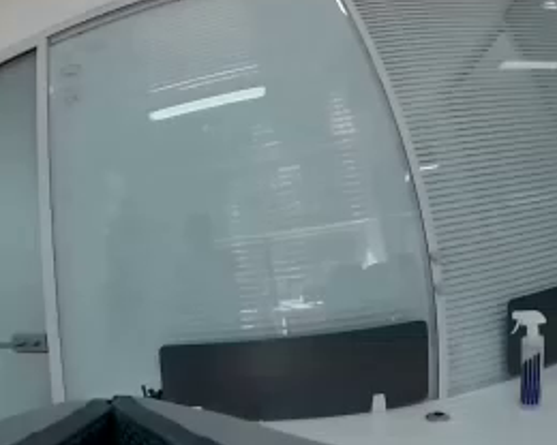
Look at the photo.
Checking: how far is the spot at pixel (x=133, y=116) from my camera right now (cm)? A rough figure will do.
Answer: 109 cm
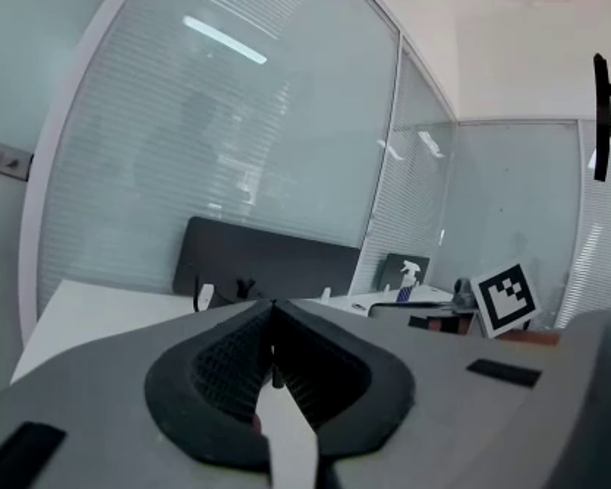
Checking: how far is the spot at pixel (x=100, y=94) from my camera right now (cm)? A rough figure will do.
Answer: 32 cm
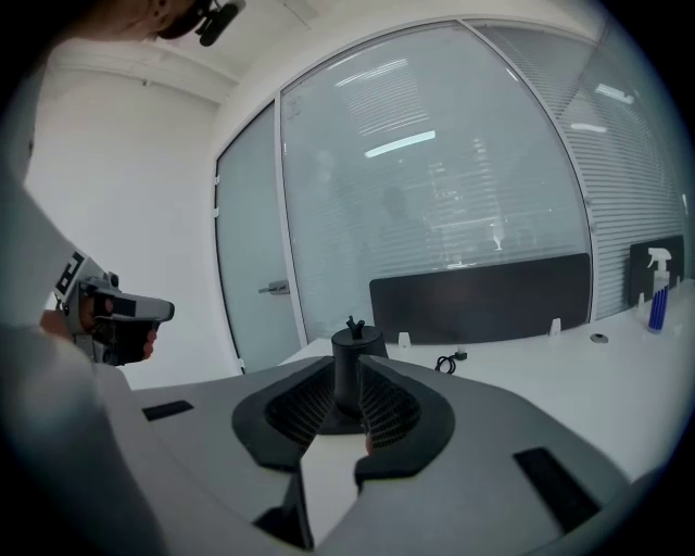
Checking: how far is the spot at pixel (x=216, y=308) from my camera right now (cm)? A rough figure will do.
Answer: 136 cm
